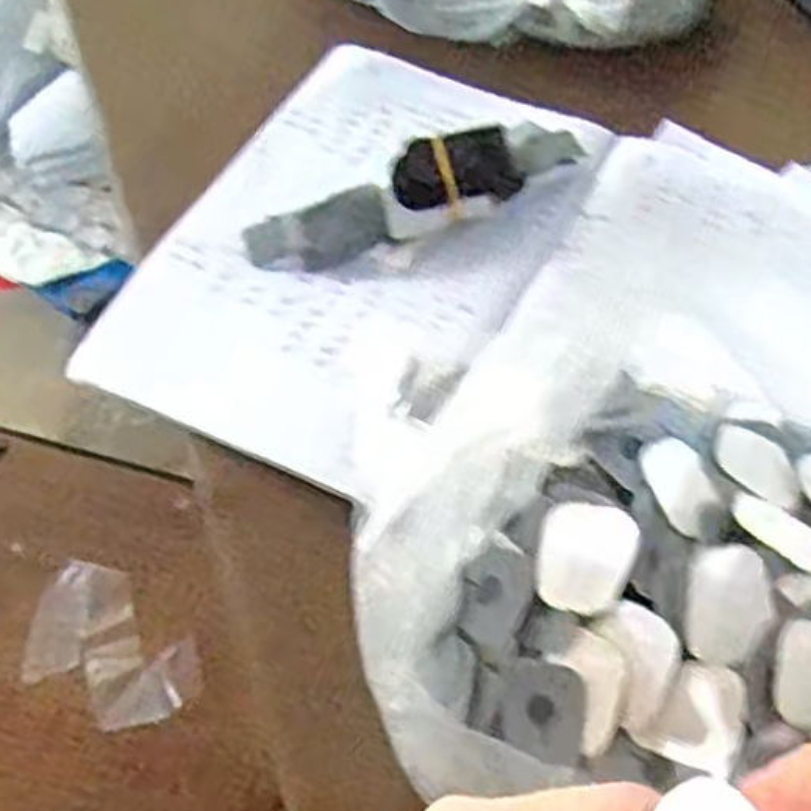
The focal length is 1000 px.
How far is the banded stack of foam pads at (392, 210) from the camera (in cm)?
48.4
